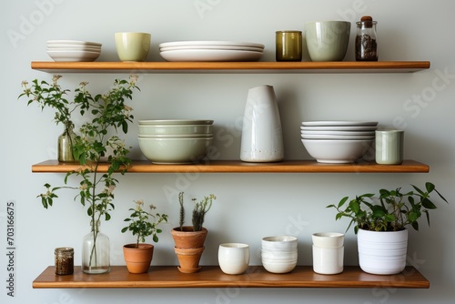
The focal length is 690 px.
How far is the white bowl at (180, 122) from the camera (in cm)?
266.6
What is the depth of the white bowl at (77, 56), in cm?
265.8
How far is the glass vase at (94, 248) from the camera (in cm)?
275.2
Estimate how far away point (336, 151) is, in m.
2.676
